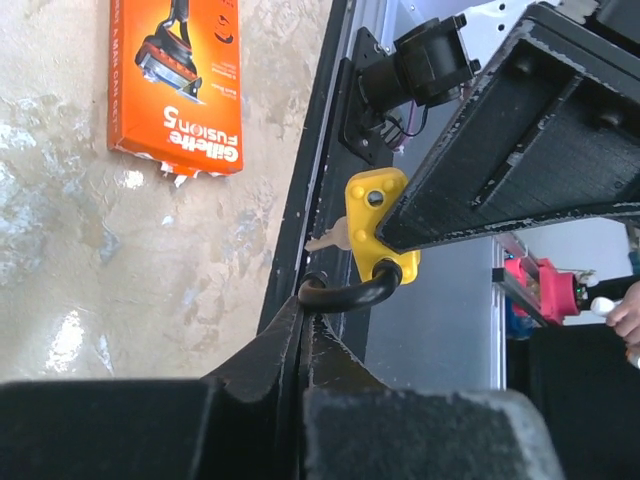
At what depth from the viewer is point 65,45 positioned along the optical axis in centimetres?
25.8

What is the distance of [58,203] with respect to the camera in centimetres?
24.2

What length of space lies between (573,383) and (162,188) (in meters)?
0.979

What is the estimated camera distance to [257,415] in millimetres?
45

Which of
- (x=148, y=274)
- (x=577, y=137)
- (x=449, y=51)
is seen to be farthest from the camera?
(x=449, y=51)

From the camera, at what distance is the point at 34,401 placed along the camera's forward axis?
0.107 feet

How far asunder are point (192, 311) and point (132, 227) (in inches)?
3.02

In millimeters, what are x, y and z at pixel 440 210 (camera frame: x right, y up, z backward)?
(40, 11, -136)

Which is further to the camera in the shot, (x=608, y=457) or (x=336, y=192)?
(x=608, y=457)

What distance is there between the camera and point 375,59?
0.546 metres

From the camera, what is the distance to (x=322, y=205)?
0.429m

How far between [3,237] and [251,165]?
0.198m

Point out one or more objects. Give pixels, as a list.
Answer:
- silver key (325, 239)

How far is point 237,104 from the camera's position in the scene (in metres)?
0.332

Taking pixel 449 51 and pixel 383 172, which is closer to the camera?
pixel 383 172

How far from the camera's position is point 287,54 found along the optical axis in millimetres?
428

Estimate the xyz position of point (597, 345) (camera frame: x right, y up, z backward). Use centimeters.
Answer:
(63.1, -23.8, -89.6)

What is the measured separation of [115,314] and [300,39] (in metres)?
0.360
